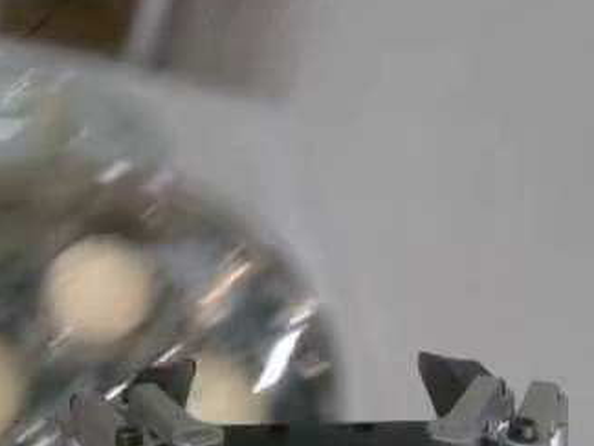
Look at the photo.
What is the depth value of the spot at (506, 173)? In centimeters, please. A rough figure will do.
around 52 cm
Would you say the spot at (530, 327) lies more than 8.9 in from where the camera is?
yep
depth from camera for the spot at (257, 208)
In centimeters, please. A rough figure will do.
around 79 cm
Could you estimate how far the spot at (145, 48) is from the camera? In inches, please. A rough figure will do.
around 43 in
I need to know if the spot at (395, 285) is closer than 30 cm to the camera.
nope
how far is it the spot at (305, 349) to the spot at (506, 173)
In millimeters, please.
around 241 mm
